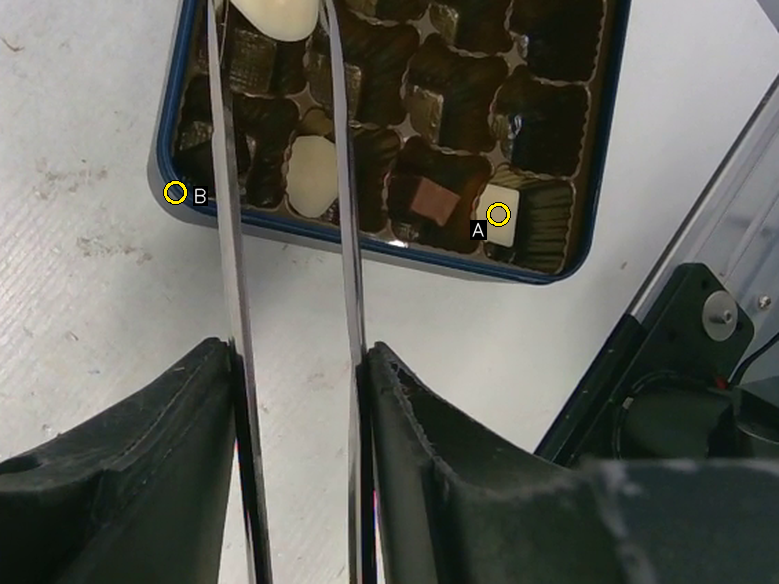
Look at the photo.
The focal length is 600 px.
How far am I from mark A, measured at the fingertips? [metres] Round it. Approximately 0.17 m.
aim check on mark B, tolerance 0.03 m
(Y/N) N.
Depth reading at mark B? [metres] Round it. Approximately 0.20 m.
